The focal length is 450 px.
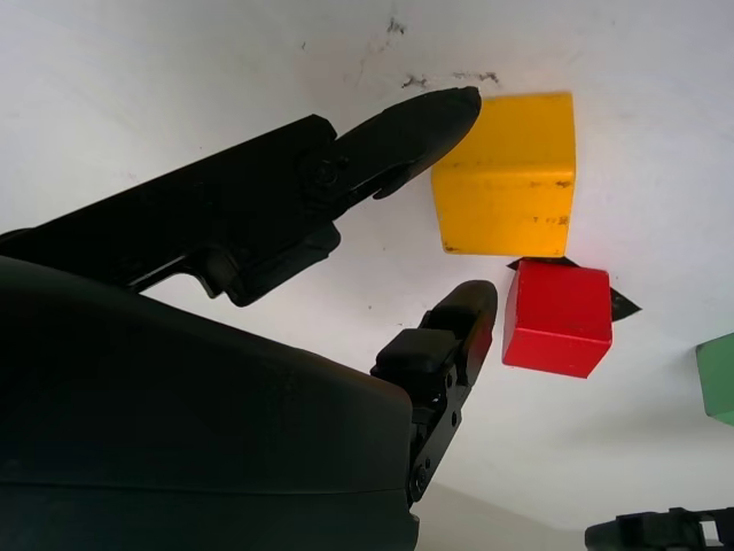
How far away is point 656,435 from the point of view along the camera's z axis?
41.8 cm

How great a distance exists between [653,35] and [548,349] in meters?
0.151

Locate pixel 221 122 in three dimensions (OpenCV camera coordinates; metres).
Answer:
(-0.079, -0.079, 0.231)

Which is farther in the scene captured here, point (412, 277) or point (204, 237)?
point (412, 277)

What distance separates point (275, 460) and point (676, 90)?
18.5 centimetres

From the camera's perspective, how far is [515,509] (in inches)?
33.24

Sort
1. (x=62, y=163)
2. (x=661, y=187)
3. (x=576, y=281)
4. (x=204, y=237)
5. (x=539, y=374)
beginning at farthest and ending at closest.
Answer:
(x=539, y=374) → (x=62, y=163) → (x=576, y=281) → (x=661, y=187) → (x=204, y=237)

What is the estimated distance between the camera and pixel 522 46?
0.165 m

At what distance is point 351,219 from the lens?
0.267 meters

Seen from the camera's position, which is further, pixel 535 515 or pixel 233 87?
pixel 535 515

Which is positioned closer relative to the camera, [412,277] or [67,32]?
[67,32]

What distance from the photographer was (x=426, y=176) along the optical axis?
0.226 metres

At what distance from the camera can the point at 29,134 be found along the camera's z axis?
277 millimetres

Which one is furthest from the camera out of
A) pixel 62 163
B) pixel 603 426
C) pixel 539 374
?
pixel 603 426

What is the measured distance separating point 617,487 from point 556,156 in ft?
1.932

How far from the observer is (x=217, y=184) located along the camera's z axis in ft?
0.257

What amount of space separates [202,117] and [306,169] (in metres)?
0.174

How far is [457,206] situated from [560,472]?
1.782ft

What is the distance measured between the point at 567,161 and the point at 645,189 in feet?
0.258

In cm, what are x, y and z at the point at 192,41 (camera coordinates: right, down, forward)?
(-8.1, -10.4, 19.7)

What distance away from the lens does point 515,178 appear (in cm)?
15.5

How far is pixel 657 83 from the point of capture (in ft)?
0.537

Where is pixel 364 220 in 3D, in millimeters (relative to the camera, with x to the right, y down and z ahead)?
(-7, -33, 266)
